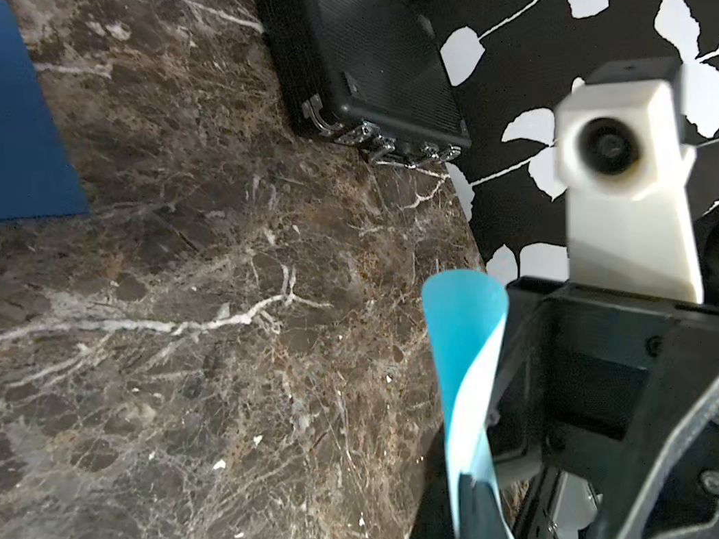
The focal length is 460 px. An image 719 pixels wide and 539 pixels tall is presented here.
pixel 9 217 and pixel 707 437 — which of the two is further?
pixel 9 217

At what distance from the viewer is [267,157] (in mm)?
421

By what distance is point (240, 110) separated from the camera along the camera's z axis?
1.359 feet

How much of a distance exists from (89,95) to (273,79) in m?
0.172

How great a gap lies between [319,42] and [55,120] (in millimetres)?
216

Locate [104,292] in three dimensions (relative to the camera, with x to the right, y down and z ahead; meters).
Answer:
(-0.135, 0.011, 0.296)

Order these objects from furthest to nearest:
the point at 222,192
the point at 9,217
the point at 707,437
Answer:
the point at 222,192, the point at 9,217, the point at 707,437

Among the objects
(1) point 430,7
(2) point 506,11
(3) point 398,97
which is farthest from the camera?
(1) point 430,7

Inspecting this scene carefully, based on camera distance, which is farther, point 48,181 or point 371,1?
point 371,1

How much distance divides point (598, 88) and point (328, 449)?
0.320 metres

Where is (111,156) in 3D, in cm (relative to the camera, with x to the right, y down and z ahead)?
(-14.6, -6.7, 32.2)

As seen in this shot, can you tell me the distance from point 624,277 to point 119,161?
11.94 inches

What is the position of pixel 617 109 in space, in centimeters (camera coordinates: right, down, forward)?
(7.3, -4.3, 11.7)

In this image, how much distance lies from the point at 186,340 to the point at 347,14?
338 mm

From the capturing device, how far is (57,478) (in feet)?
0.840

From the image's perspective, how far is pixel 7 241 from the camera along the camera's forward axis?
27.2 centimetres

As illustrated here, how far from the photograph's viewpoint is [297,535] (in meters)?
0.332

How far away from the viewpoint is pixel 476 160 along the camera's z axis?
0.764 meters

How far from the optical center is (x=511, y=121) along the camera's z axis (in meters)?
0.716

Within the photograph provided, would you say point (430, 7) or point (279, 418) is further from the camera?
point (430, 7)

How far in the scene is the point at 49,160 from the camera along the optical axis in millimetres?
293

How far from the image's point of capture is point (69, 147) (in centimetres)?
30.6
